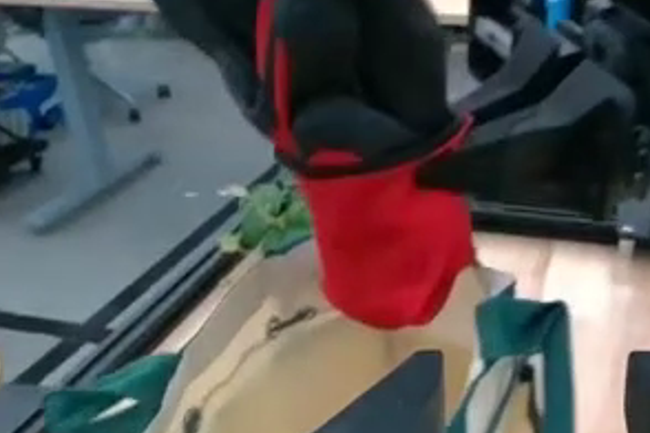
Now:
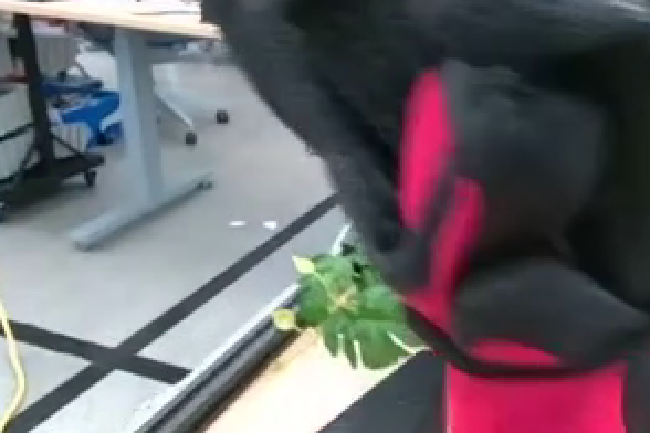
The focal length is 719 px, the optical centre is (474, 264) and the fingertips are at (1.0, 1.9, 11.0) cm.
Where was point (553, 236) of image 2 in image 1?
[352, 84]
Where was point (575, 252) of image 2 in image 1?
[365, 93]
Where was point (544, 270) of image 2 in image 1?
[343, 101]
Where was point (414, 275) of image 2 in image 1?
[267, 114]
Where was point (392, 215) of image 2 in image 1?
[253, 82]
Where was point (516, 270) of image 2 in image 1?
[325, 102]
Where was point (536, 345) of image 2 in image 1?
[346, 149]
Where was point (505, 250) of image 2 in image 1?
[319, 91]
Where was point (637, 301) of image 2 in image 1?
[411, 125]
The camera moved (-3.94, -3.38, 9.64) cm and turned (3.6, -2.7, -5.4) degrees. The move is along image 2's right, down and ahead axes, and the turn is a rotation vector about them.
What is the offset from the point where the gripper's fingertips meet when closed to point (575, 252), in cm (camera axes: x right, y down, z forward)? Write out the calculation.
Same point in image 1: (365, 93)
Lens distortion: small
Corrected for the turn = (365, 93) rotated by (-3.6, 2.7, 5.4) degrees = (415, 133)
Shift in x = 415 - 575 = -160 px
Pixels from centre = 415 - 474 = -59 px
Depth = (focal length * move right - pixels from centre * move ahead) / shift = (719 * (-3.94) - (-59) * 9.64) / (-160) = (-2832.86 - (-568.76)) / (-160) = -2264.1 / (-160) = 14.2 cm
Right of the camera = (x - centre x) * depth / focal length = (575 - 474) * 14.2 / 719 = 2.0 cm
Down from the camera = (y - centre y) * depth / focal length = (252 - 264) * 14.2 / 719 = -0.2 cm
From the fingertips = (right, down, depth) - fingertips = (2.0, -0.2, 14.2) - (1.0, 1.9, 11.0) = (1.0, -2.1, 3.2) cm
Is that point where the fingertips would close? no
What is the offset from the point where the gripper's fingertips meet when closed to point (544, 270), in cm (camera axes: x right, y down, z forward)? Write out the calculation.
Same point in image 1: (343, 101)
Lens distortion: small
Corrected for the turn = (343, 101) rotated by (-3.6, 2.7, 5.4) degrees = (393, 139)
Shift in x = 393 - 544 = -151 px
Pixels from centre = 393 - 474 = -81 px
Depth = (focal length * move right - pixels from centre * move ahead) / shift = (719 * (-3.94) - (-81) * 9.64) / (-151) = (-2832.86 - (-780.84)) / (-151) = -2052.02 / (-151) = 13.6 cm
Right of the camera = (x - centre x) * depth / focal length = (544 - 474) * 13.6 / 719 = 1.3 cm
Down from the camera = (y - centre y) * depth / focal length = (270 - 264) * 13.6 / 719 = 0.1 cm
From the fingertips = (right, down, depth) - fingertips = (1.3, 0.1, 13.6) - (1.0, 1.9, 11.0) = (0.3, -1.8, 2.6) cm
Is that point where the fingertips would close? no
